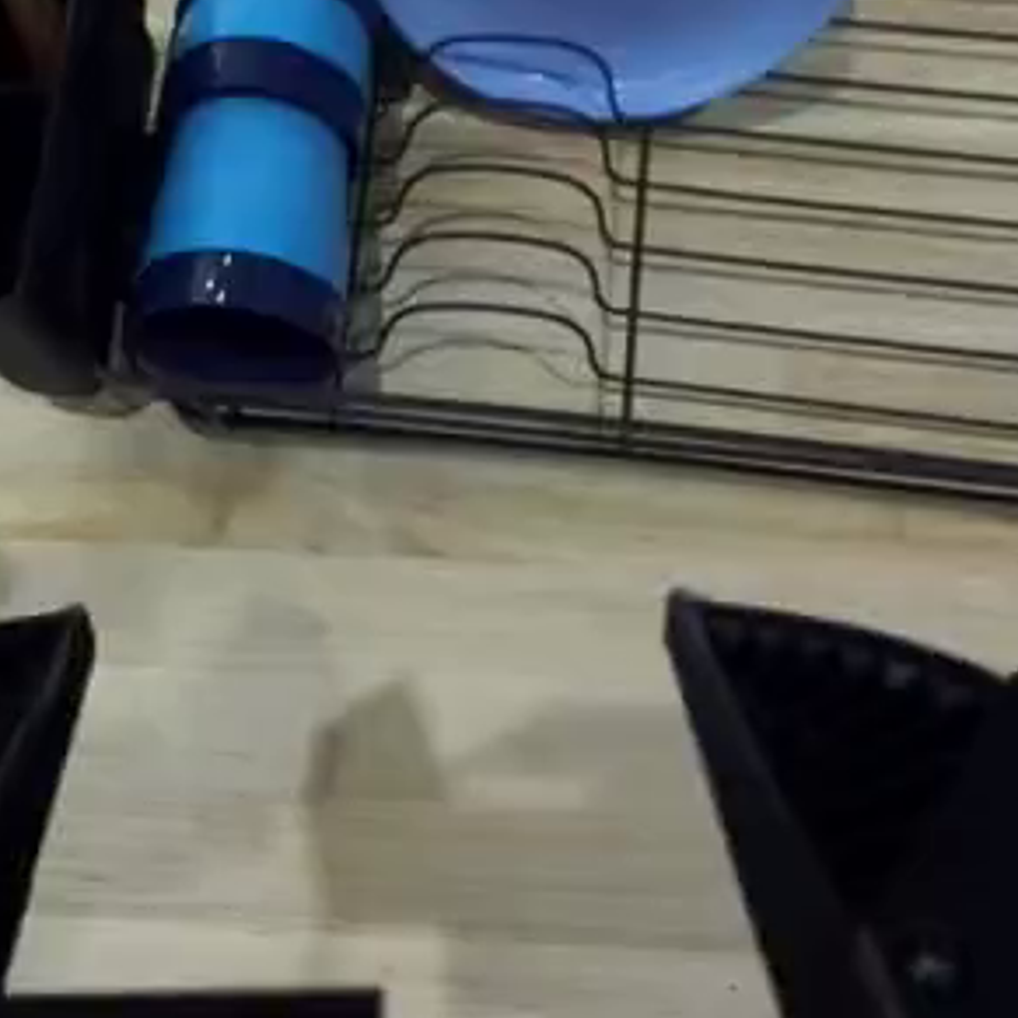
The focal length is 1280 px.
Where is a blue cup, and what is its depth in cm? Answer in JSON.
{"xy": [243, 281], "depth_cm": 41.4}
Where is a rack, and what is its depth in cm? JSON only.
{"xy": [862, 285], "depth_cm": 50.7}
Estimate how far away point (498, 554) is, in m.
0.485
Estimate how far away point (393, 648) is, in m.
0.478
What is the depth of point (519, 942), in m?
0.451
